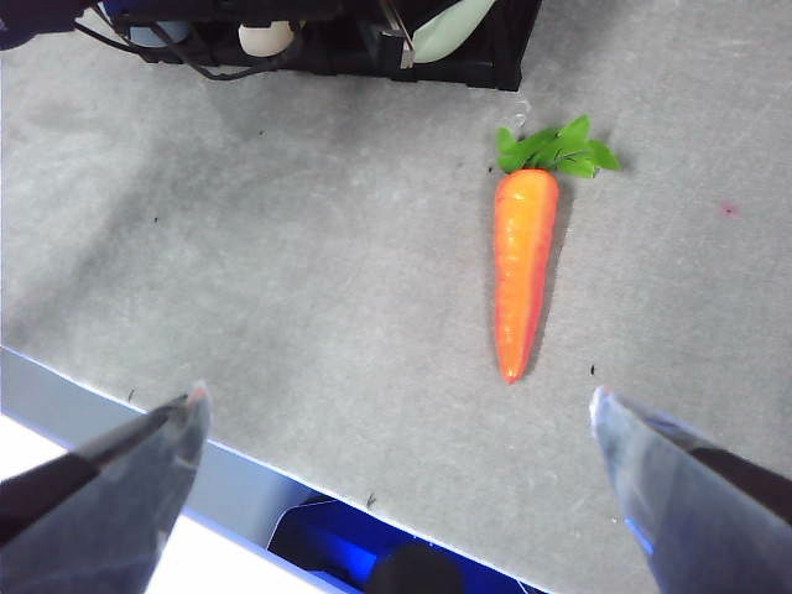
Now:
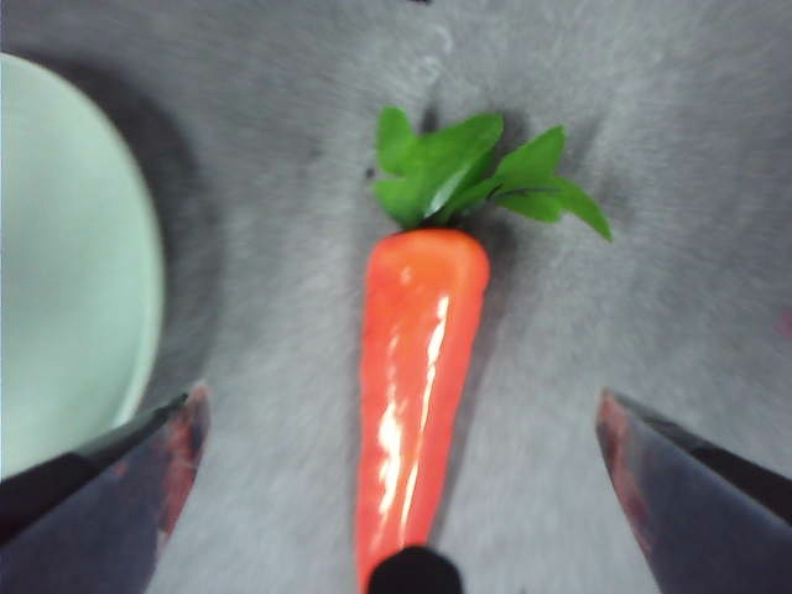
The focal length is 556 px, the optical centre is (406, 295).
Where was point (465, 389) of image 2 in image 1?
[550, 264]
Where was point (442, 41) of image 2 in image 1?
[525, 106]
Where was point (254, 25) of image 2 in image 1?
[427, 112]
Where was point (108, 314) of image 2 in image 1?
[351, 250]
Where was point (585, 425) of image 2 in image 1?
[620, 272]
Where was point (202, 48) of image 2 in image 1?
[401, 125]
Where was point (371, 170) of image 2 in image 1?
[491, 167]
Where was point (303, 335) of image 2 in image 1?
[457, 249]
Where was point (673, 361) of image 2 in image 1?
[665, 235]
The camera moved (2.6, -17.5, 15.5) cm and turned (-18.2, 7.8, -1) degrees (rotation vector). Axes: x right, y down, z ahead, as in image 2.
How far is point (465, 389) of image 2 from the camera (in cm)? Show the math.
In image 1: (550, 264)
Lens distortion: small
With the camera's turn undone = (550, 264) rotated by (18.2, -7.8, 1) degrees = (480, 82)
Disparity in y = 82 − 389 = -307 px
Pixels from centre = 82 − 295 = -213 px
Depth = (focal length × move down − pixels from centre × move ahead) ÷ disparity = (556 × (-17.5) − (-213) × 15.5) ÷ (-307) = (-9730 − (-3301.5)) ÷ (-307) = -6428.5 ÷ (-307) = 20.9 cm
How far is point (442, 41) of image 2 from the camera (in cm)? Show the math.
In image 1: (525, 106)
Lens distortion: small
With the camera's turn undone = (525, 106) rotated by (18.2, -7.8, 1) degrees = (467, -114)
Disparity in y = -114 − 41 = -155 px
Pixels from centre = -114 − 295 = -409 px
Depth = (focal length × move down − pixels from centre × move ahead) ÷ disparity = (556 × (-17.5) − (-409) × 15.5) ÷ (-155) = (-9730 − (-6339.5)) ÷ (-155) = -3390.5 ÷ (-155) = 21.9 cm
